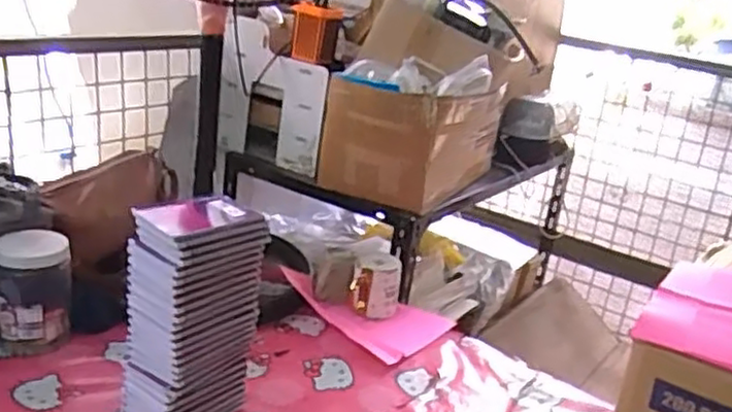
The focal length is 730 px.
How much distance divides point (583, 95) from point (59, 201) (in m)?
1.298

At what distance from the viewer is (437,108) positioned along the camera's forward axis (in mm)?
1258

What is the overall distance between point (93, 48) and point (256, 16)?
0.305 metres

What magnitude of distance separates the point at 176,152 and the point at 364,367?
608 millimetres

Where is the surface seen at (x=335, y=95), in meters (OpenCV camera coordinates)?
(-0.054, -0.200, 1.322)

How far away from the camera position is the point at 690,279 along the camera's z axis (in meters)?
0.794

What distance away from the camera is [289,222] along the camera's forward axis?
1.839 m

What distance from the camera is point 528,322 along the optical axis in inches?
75.15

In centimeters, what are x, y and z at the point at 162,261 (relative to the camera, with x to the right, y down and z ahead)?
(-22.7, 6.2, 82.1)

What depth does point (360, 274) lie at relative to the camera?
1.238 m

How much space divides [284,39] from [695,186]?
1.098 metres

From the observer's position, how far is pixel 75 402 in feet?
3.152

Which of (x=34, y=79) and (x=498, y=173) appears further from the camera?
(x=498, y=173)

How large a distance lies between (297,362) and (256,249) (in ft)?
0.918

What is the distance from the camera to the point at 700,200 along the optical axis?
71.76 inches

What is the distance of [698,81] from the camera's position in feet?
5.694

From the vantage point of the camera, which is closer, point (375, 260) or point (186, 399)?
point (186, 399)

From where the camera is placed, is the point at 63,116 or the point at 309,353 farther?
the point at 63,116

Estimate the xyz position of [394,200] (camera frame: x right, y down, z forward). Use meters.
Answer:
(0.051, -0.010, 1.301)

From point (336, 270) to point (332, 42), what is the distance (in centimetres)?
46.0

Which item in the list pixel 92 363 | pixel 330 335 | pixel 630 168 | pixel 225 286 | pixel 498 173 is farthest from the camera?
pixel 630 168

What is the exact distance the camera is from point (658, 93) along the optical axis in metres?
1.799

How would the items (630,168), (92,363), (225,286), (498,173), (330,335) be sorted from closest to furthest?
1. (225,286)
2. (92,363)
3. (330,335)
4. (498,173)
5. (630,168)
